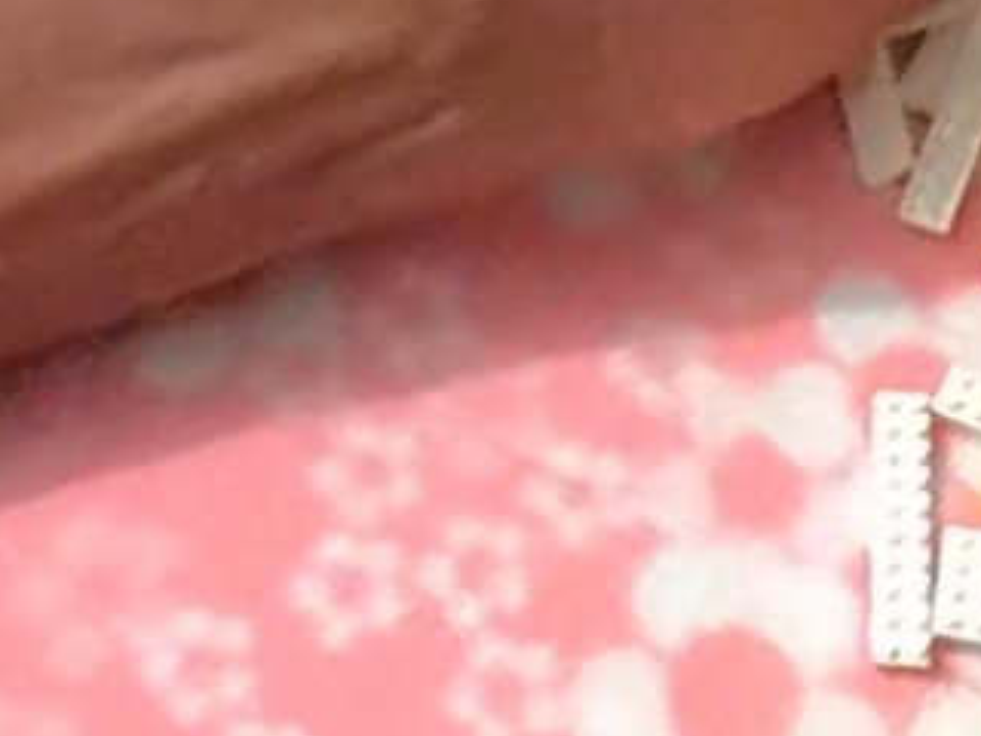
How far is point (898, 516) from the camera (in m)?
0.251
